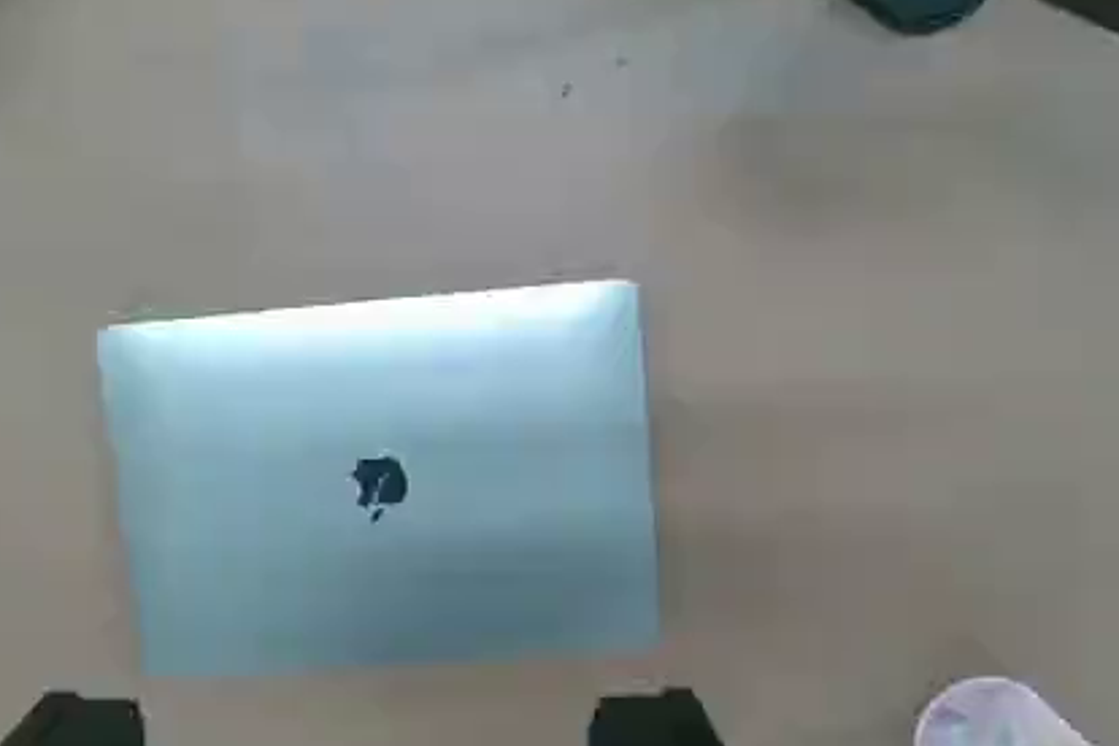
Q1. Measure the silver laptop for me, longest side. Use centimetres. Leave out the unit.
A1. 30.5

Q2. I need the width of the silver laptop. Use centimetres. Leave out the unit.
A2. 20.8

Q3. How far from the camera would you say the silver laptop is, in centimetres? Leave out the unit.
A3. 59.2

